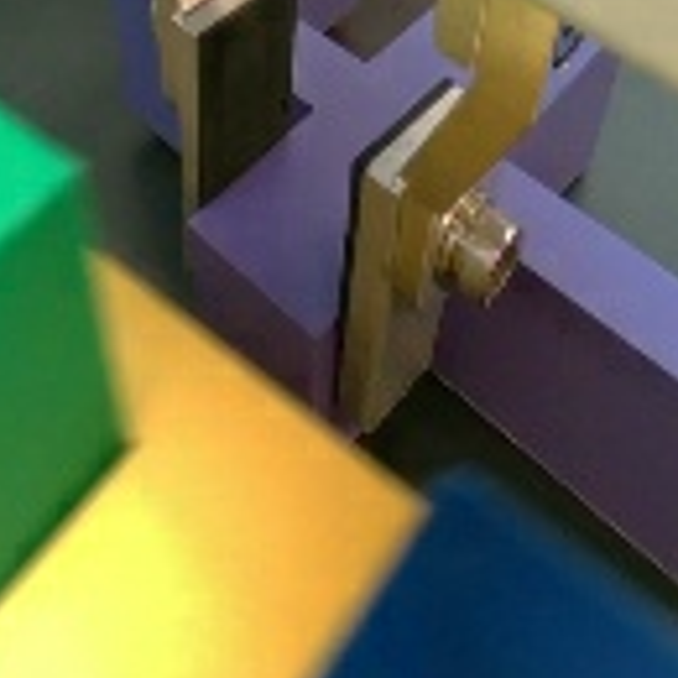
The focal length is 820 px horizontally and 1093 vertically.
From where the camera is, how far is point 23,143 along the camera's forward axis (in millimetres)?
69

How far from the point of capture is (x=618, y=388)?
13.6 cm

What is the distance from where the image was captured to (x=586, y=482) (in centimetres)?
14.9

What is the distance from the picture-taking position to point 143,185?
19.8 centimetres

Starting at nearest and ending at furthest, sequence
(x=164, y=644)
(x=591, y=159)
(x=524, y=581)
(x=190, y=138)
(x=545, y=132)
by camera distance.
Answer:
1. (x=524, y=581)
2. (x=164, y=644)
3. (x=190, y=138)
4. (x=545, y=132)
5. (x=591, y=159)

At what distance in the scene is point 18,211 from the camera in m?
0.065

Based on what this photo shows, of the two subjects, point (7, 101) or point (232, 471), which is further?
point (7, 101)

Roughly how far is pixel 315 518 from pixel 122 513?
0.78 inches

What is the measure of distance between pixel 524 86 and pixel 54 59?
16.7 cm

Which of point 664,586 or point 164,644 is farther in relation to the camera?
point 664,586

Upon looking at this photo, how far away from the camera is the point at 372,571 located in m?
0.080

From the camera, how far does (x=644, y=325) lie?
13.4cm

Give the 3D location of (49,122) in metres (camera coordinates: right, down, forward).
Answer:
(-0.075, -0.042, 0.211)

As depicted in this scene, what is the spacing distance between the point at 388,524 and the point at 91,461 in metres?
0.031

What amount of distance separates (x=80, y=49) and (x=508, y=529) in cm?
20.9

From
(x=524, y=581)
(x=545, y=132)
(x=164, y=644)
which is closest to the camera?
(x=524, y=581)

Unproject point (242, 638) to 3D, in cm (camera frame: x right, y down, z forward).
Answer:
(-0.9, 2.1, 7.5)

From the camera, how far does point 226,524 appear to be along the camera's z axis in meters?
0.082

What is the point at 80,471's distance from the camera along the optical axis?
8.1 cm

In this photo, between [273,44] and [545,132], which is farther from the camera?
[545,132]

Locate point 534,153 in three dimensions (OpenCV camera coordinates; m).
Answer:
(0.039, -0.027, 0.173)

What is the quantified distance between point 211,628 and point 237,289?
0.068 metres

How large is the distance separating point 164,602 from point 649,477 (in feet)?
0.300
